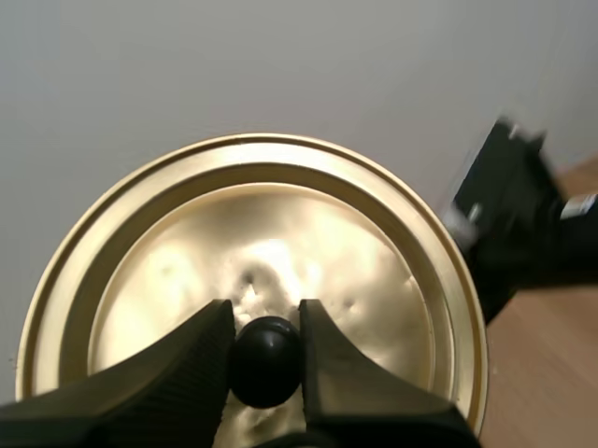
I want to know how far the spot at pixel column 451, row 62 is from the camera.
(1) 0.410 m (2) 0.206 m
(1) 0.410 m
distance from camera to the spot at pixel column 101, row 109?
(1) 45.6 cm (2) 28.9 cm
(2) 28.9 cm
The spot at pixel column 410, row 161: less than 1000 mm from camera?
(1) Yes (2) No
(1) Yes
